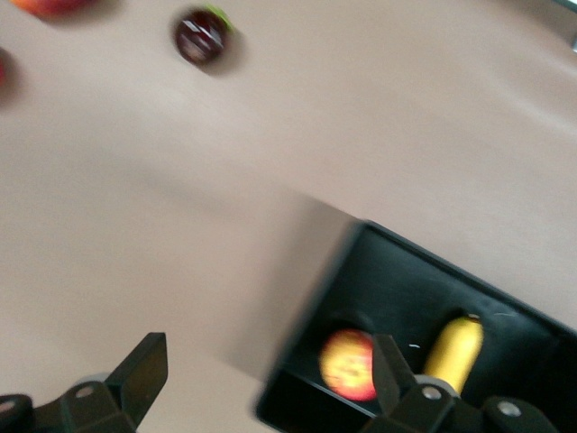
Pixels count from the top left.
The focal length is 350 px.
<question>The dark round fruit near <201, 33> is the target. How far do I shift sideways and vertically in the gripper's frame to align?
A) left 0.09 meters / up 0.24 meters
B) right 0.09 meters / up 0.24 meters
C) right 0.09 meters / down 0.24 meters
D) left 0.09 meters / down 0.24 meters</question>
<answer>A) left 0.09 meters / up 0.24 meters</answer>
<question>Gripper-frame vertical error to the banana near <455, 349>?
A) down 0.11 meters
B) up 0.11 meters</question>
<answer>A) down 0.11 meters</answer>
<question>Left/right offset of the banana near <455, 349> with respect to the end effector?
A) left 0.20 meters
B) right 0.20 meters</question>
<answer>B) right 0.20 meters</answer>
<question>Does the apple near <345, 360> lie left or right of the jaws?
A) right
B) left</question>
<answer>A) right</answer>
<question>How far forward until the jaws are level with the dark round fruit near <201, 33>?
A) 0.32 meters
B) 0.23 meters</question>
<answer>B) 0.23 meters</answer>
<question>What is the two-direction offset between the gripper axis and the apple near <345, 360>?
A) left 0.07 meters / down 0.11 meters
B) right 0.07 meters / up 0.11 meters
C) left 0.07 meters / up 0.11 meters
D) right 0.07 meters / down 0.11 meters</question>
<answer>D) right 0.07 meters / down 0.11 meters</answer>
